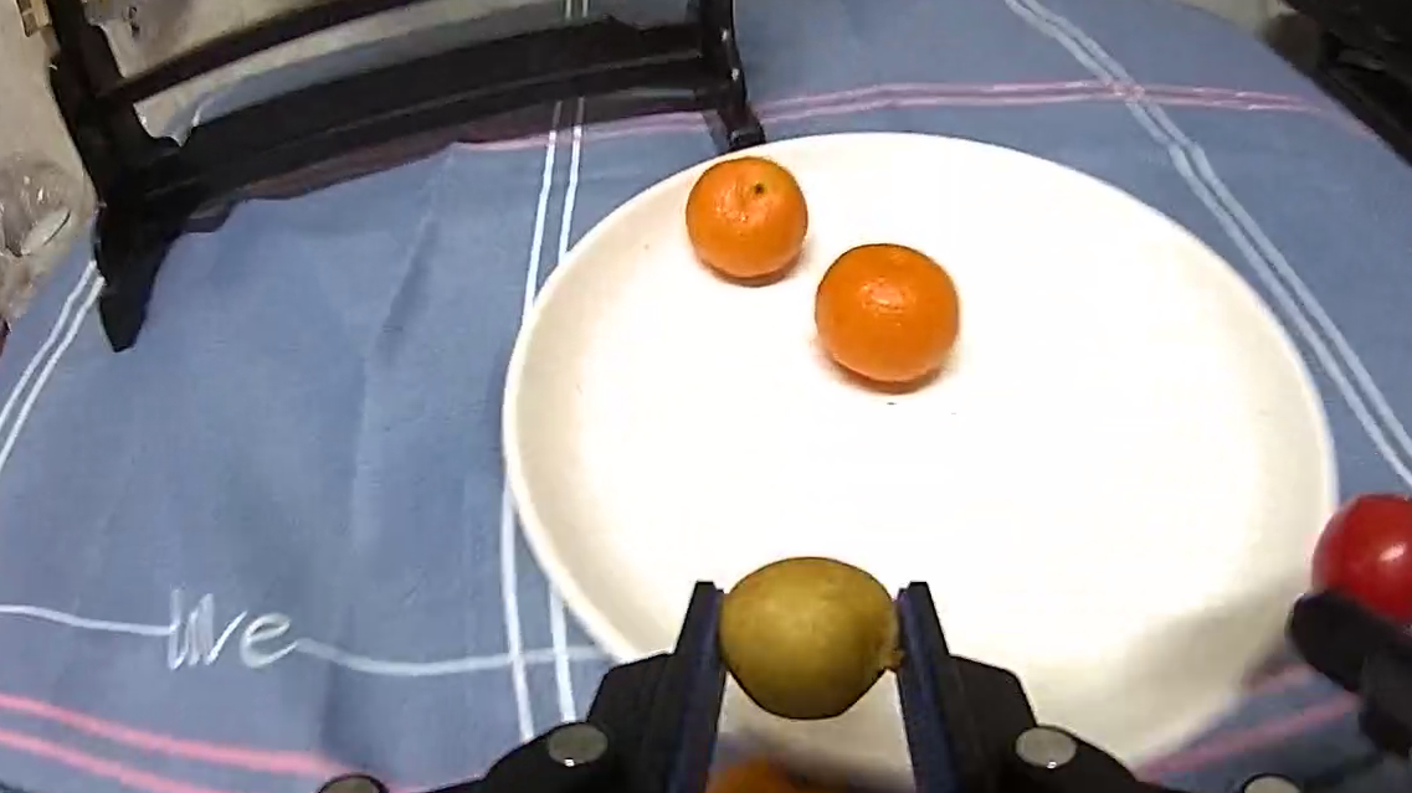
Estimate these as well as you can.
Is the white oval plate @ <1107, 490> closer to the image's left edge than to its right edge?
no
A vertical partition drawn in the image halfway between the red tomato @ <1376, 552> and the yellow-green fruit @ <804, 631> splits the picture in two. Which part holds the red tomato @ <1376, 552>: right or left?
right
Suppose a robot drags the white oval plate @ <1107, 490> a little to the left. Relative to the image, is that toward the centre or away from the centre?
toward the centre
